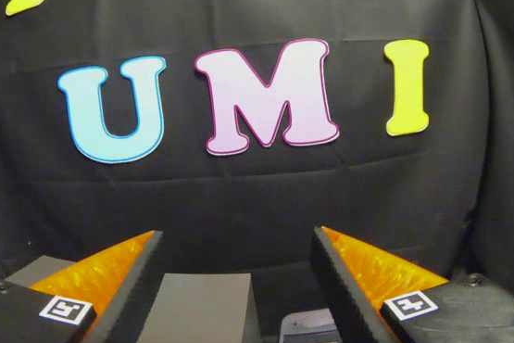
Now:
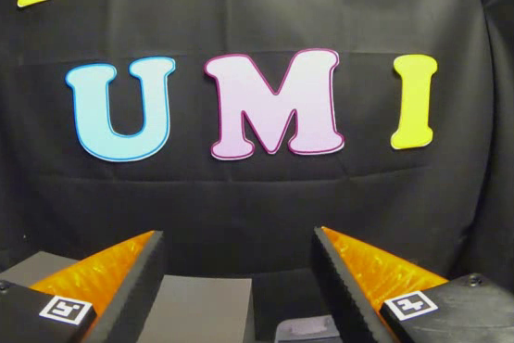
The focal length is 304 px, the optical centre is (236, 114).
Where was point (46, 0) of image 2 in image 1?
[34, 7]
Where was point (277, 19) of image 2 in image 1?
[264, 11]
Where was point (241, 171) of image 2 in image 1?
[237, 166]
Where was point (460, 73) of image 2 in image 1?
[453, 57]
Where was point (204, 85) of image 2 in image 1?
[195, 82]
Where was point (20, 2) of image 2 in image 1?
[8, 10]
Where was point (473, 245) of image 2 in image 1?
[478, 230]
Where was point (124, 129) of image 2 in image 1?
[119, 130]
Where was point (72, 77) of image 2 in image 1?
[64, 81]
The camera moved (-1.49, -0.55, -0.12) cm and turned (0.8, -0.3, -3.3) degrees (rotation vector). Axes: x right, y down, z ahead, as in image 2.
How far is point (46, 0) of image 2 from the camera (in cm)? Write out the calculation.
In image 1: (34, 7)
Lens distortion: too large to triangulate
Depth ≈ 81.3 cm
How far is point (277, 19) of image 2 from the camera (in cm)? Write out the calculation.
In image 1: (264, 11)
Lens distortion: too large to triangulate
Depth ≈ 81.0 cm
